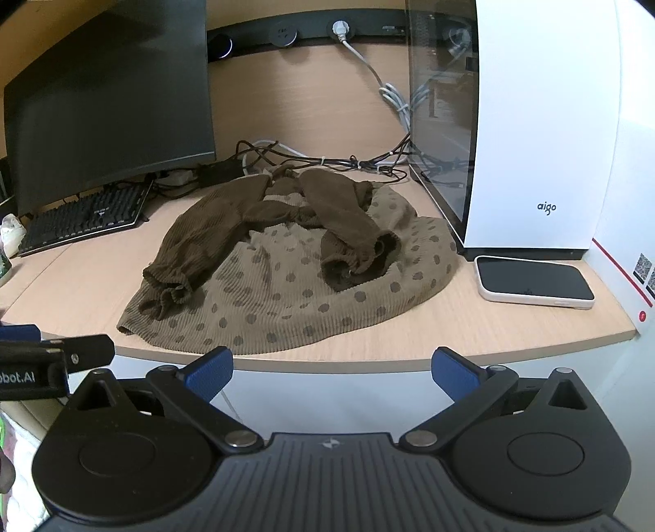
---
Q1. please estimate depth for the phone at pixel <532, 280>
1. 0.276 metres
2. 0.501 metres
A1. 1

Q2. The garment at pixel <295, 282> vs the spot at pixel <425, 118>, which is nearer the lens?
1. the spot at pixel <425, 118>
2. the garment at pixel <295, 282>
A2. 2

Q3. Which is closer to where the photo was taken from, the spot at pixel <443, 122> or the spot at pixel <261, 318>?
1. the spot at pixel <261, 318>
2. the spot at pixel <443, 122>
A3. 1

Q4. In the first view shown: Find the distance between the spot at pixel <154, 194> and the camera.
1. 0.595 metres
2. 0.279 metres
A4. 1

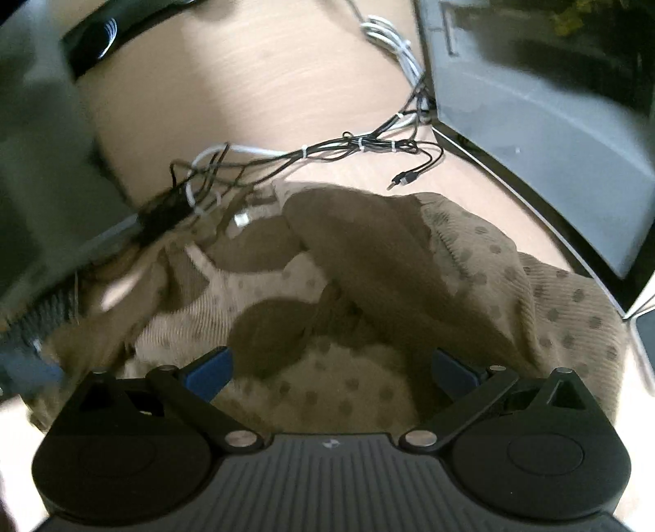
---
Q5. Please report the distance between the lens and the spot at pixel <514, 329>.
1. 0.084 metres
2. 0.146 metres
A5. 2

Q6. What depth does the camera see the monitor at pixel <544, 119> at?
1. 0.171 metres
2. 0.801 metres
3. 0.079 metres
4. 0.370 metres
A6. 1

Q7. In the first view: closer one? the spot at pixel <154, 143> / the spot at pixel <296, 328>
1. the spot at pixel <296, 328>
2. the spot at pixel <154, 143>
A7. 1

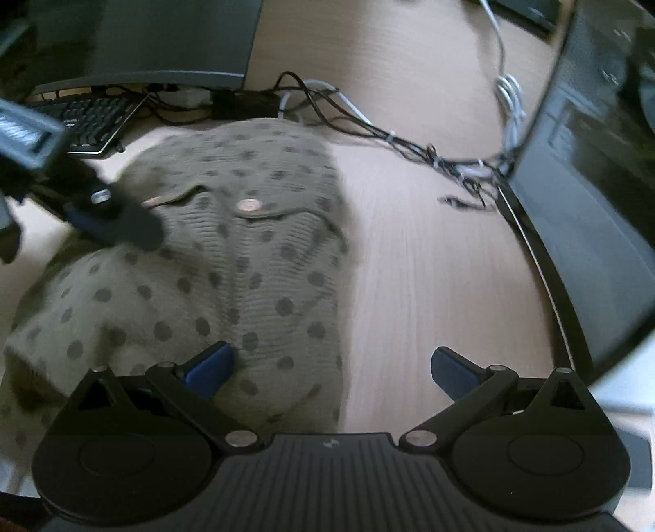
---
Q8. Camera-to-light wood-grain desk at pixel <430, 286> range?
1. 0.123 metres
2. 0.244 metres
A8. 2

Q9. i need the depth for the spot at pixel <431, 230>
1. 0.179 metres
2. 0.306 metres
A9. 2

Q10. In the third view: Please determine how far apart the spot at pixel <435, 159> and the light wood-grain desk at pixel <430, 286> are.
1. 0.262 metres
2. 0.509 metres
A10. 1

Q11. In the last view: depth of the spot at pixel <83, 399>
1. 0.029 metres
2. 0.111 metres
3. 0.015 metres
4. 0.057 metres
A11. 4

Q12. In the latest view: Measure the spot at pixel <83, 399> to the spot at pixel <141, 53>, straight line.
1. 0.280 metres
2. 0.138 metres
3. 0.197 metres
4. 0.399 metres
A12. 4

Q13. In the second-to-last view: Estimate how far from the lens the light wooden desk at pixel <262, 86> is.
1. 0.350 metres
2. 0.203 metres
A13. 1

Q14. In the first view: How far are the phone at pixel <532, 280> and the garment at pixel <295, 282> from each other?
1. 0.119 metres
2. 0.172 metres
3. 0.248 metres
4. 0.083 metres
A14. 3

